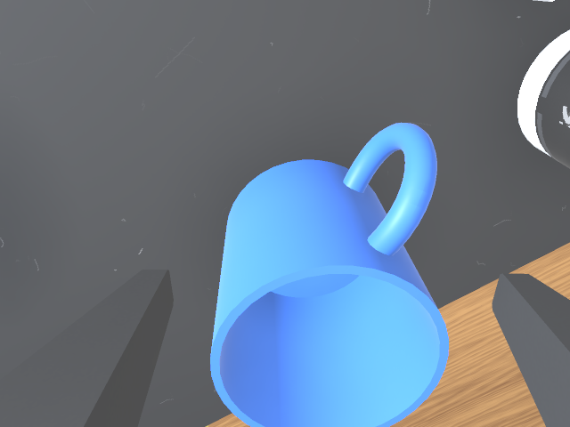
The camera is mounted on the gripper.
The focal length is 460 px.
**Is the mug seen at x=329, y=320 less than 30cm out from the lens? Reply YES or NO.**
YES.

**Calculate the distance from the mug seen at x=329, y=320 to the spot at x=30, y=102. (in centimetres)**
16.6cm.

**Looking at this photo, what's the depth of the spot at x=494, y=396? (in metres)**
1.422m.

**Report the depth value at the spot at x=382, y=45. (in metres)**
0.191m.

